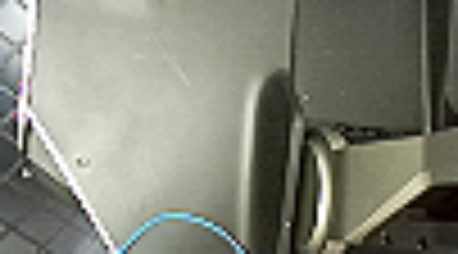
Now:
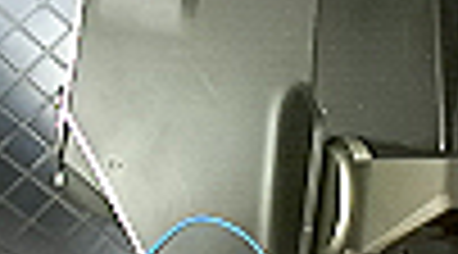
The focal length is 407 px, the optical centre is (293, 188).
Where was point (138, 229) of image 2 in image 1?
[109, 227]
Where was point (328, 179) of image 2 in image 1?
[306, 171]
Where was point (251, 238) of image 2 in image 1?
[227, 233]
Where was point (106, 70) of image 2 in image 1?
[69, 59]
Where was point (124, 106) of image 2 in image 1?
[90, 99]
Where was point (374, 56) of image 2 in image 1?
[357, 36]
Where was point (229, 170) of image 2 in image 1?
[204, 163]
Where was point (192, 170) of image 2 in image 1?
[165, 164]
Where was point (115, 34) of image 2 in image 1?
[76, 19]
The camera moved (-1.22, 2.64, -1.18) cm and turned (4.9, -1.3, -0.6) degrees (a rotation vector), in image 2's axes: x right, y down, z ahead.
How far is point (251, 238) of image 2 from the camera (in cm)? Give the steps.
In image 1: (227, 233)
Lens distortion: small
With the camera's turn undone = (227, 233) rotated by (-4.9, 1.3, 0.6) degrees = (235, 268)
Shift in y = 268 - 238 = 30 px
Pixels from centre = 268 - 188 = 80 px
Depth = (focal length * move down - pixels from centre * move ahead) / shift = (407 * 2.64 - 80 * (-1.18)) / 30 = (1074.48 - (-94.4)) / 30 = 1168.88 / 30 = 39.0 cm
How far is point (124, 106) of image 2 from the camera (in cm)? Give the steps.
In image 1: (90, 99)
Lens distortion: small
With the camera's turn undone = (90, 99) rotated by (-4.9, 1.3, 0.6) degrees = (105, 134)
Shift in y = 134 - 106 = 28 px
Pixels from centre = 134 - 188 = -54 px
Depth = (focal length * move down - pixels from centre * move ahead) / shift = (407 * 2.64 - (-54) * (-1.18)) / 28 = (1074.48 - 63.72) / 28 = 1010.76 / 28 = 36.1 cm
